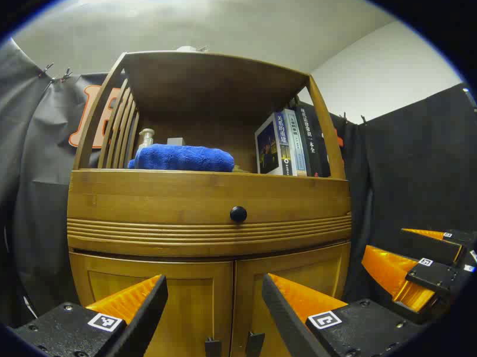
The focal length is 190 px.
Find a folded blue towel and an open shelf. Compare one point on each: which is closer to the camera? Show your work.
Folded blue towel: pixel (184, 158), depth ~ 31.1 cm
Open shelf: pixel (244, 149), depth ~ 69.7 cm
Depths: 31.1 < 69.7
Closer to the camera: folded blue towel
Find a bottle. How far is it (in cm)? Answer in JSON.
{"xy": [145, 137], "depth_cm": 51.2}
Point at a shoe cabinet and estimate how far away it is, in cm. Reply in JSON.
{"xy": [209, 234], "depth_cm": 25.9}
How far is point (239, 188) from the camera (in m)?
0.278
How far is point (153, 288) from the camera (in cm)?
11.5
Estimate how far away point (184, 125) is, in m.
0.689
